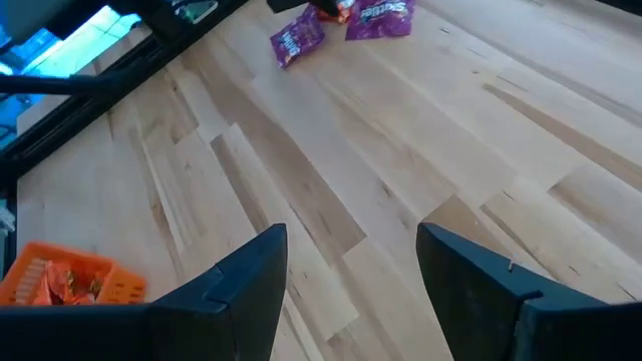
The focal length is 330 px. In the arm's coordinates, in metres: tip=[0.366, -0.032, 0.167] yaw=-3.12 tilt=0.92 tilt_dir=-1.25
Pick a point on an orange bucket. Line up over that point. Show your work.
Orange bucket: pixel (123, 286)
Where the gripper would land: (424, 310)
Gap right in the image ≈ -0.277 m
Gap up in the image ≈ 0.028 m
Image right, in the arm's axes = (cos(yaw), sin(yaw)) = (cos(-3.12), sin(-3.12)) = (-1.000, -0.022)
Image up, in the arm's axes = (-sin(yaw), cos(yaw)) = (0.022, -1.000)
Move = gap right × image right + gap up × image up = -0.277 × (-1.000, -0.022) + 0.028 × (0.022, -1.000) = (0.278, -0.022) m
Target = tip + move = (0.366, -0.032) + (0.278, -0.022) = (0.644, -0.054) m
Distance to move = √(0.278² + (-0.022)²) = 0.279 m
Lined up before moving (within 0.02 m)? 0.279 ≥ 0.02, so no
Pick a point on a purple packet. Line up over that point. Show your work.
Purple packet: pixel (382, 16)
Where the gripper would land: (424, 310)
Gap right in the image ≈ -0.001 m
Gap up in the image ≈ 0.333 m
Image right, in the arm's axes = (cos(yaw), sin(yaw)) = (cos(-3.12), sin(-3.12)) = (-1.000, -0.022)
Image up, in the arm's axes = (-sin(yaw), cos(yaw)) = (0.022, -1.000)
Move = gap right × image right + gap up × image up = -0.001 × (-1.000, -0.022) + 0.333 × (0.022, -1.000) = (0.008, -0.333) m
Target = tip + move = (0.366, -0.032) + (0.008, -0.333) = (0.374, -0.365) m
Distance to move = √(0.008² + (-0.333)²) = 0.333 m
Lined up before moving (within 0.02 m)? 0.333 ≥ 0.02, so no
